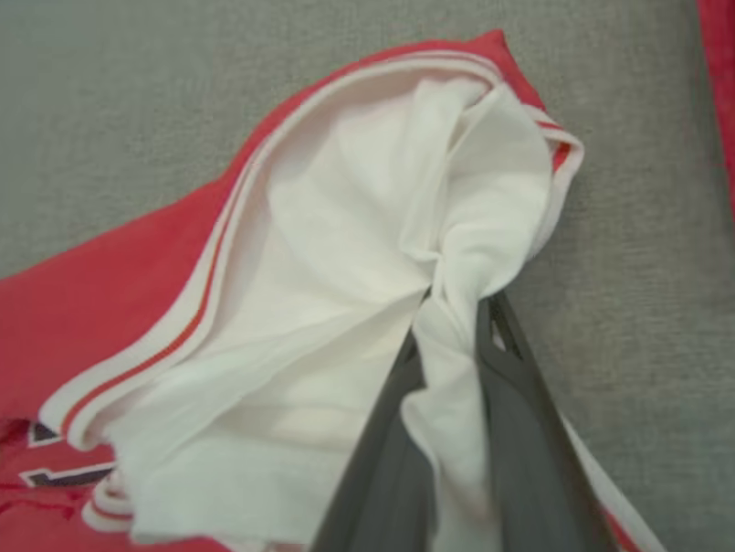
Seen from the camera, the spot at (302, 7) lies further off than the spot at (697, 241) by about 3.2 inches.
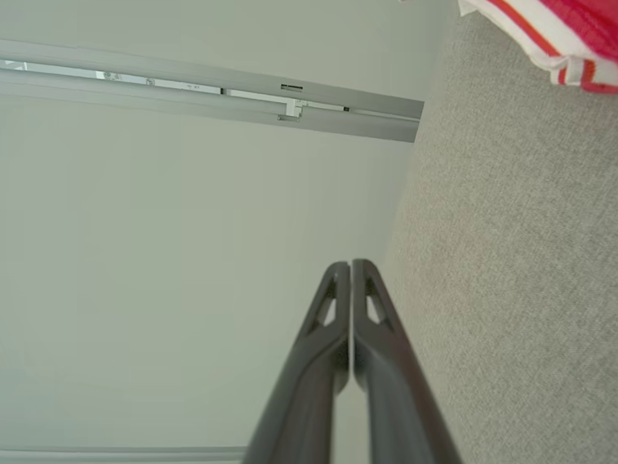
Seen from the camera, the spot at (97, 248) lies further off than the spot at (326, 50) by about 4.3 inches.
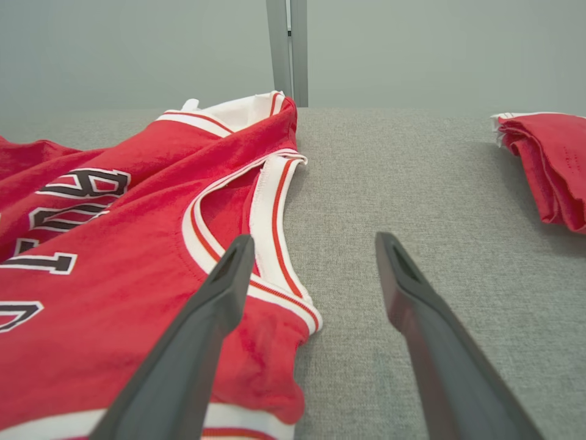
Seen from the camera, the spot at (217, 145) lies further off than the spot at (268, 235) by about 1.7 inches.
